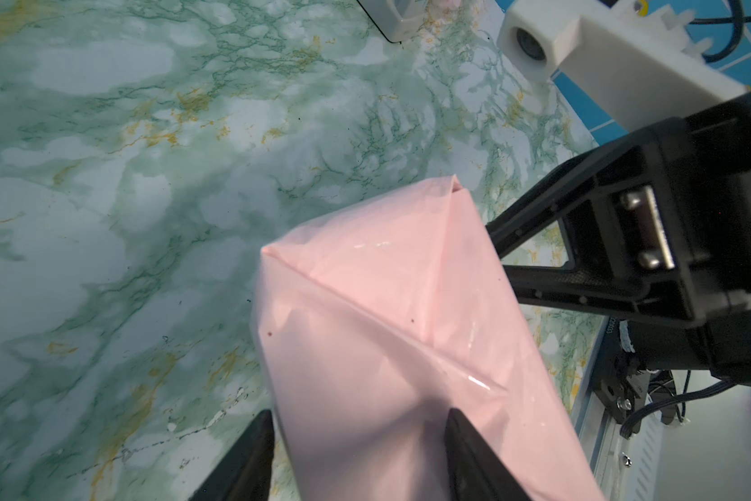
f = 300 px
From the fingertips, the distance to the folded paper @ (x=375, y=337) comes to 2.7 cm.
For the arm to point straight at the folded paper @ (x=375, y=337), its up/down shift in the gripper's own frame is 2.5 cm up.
